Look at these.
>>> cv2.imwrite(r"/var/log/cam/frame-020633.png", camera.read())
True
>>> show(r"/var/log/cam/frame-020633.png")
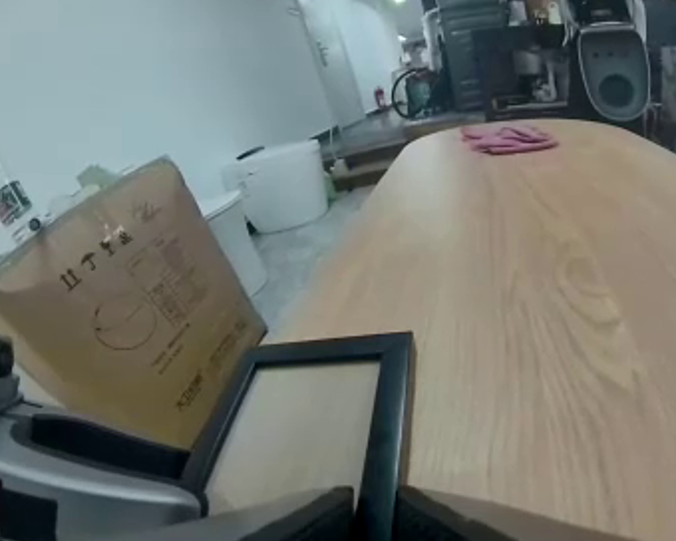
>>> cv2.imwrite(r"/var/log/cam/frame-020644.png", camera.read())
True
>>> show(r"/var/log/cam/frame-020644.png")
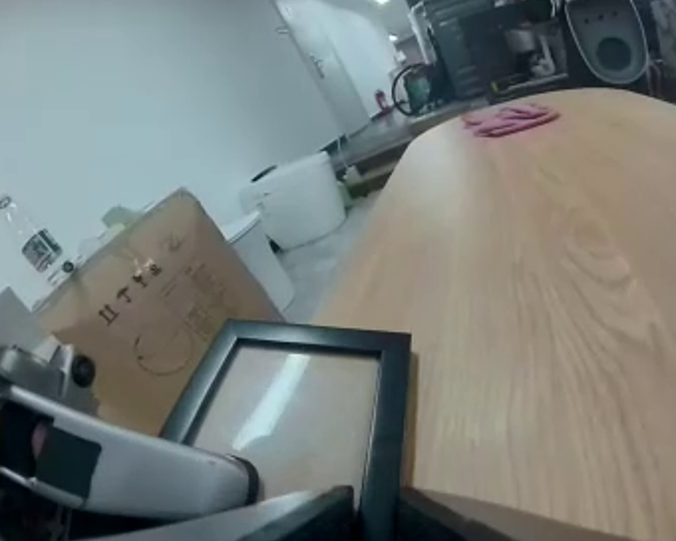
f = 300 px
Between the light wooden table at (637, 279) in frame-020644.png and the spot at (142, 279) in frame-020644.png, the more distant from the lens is the spot at (142, 279) in frame-020644.png.
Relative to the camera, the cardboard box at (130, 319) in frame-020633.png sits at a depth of 0.622 metres.
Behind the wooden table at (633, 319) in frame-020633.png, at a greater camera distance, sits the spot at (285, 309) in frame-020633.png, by 1.036 metres.
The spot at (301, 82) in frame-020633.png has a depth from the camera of 2.902 metres.
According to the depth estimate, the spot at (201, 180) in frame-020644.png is 1.813 metres from the camera.
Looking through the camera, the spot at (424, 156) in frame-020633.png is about 0.557 metres away.
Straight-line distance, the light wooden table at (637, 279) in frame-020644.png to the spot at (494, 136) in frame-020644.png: 0.411 metres.
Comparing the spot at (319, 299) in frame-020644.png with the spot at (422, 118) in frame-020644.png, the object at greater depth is the spot at (422, 118) in frame-020644.png.
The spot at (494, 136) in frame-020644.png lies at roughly 0.450 metres from the camera.
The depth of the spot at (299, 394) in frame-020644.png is 0.132 metres.
